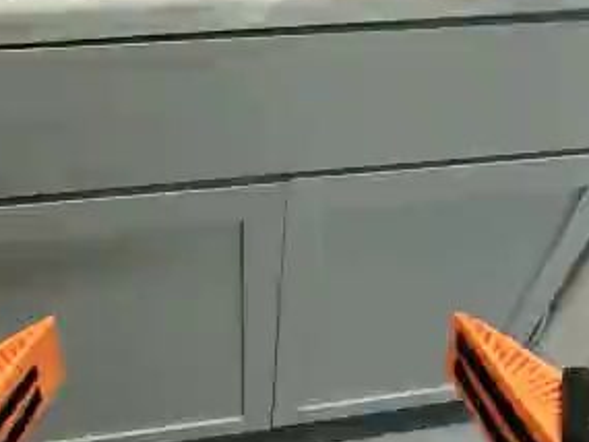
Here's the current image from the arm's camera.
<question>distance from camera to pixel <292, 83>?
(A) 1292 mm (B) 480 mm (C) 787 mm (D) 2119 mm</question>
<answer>B</answer>
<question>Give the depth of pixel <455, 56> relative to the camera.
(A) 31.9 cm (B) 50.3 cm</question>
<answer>B</answer>
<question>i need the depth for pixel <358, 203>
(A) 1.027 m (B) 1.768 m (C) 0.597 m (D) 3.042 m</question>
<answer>C</answer>
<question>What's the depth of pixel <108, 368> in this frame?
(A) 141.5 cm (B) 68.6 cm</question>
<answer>B</answer>
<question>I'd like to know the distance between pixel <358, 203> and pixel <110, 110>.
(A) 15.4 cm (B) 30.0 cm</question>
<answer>B</answer>
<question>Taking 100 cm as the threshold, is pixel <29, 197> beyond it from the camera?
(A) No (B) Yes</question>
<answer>A</answer>
